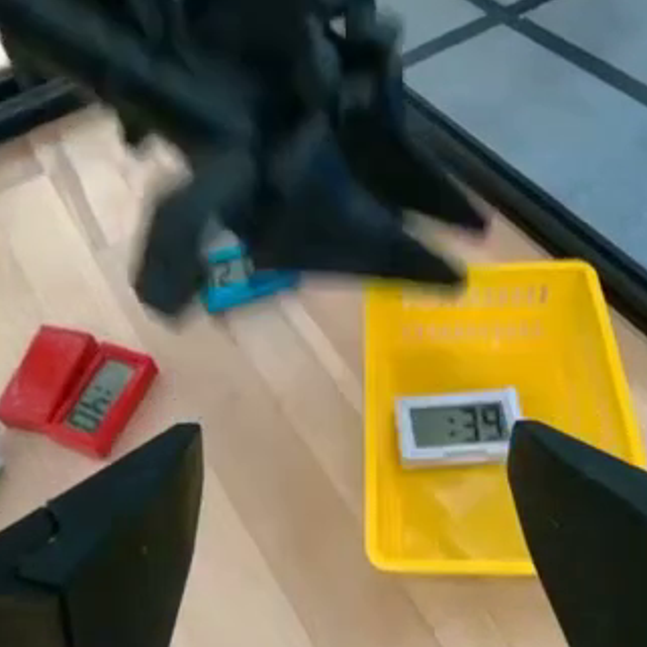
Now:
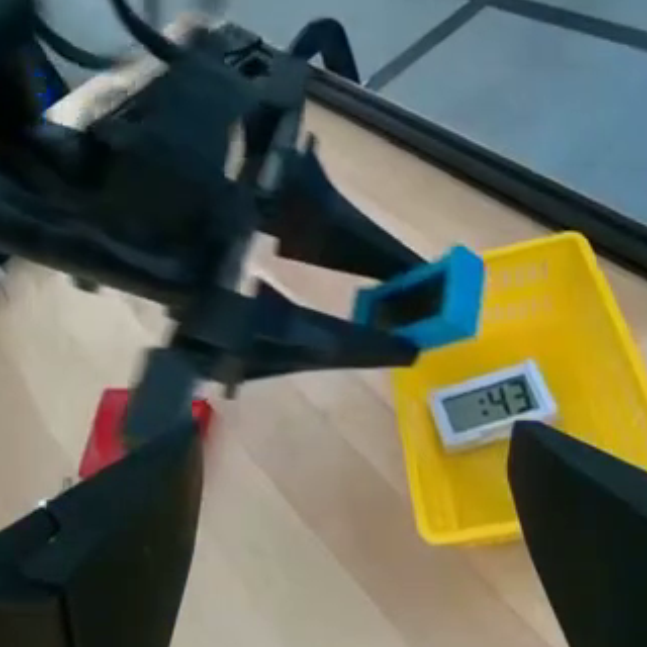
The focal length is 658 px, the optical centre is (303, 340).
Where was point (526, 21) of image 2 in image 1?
[537, 47]
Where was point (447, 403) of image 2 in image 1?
[415, 414]
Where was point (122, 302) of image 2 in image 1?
[79, 234]
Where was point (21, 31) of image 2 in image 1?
moved
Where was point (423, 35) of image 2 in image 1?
[435, 36]
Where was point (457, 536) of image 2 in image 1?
[403, 565]
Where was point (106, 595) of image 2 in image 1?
on the gripper
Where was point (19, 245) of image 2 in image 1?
moved
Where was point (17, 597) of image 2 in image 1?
on the gripper
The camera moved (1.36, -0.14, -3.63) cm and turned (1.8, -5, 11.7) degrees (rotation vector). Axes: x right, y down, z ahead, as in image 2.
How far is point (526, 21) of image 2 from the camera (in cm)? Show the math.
Same point in image 1: (537, 47)
Lens distortion: small
Without the rotation = (537, 47) rotated by (-1.8, 5, -11.7) degrees = (535, 15)
Shift in x = 535 - 526 = 9 px, too small to triangulate
Depth ≈ 195.7 cm
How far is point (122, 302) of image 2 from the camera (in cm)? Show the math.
Same point in image 1: (79, 234)
Lens distortion: small
Without the rotation = (79, 234) rotated by (-1.8, 5, -11.7) degrees = (128, 298)
Shift in x = 128 - 122 = 6 px, too small to triangulate
Depth ≈ 50.8 cm
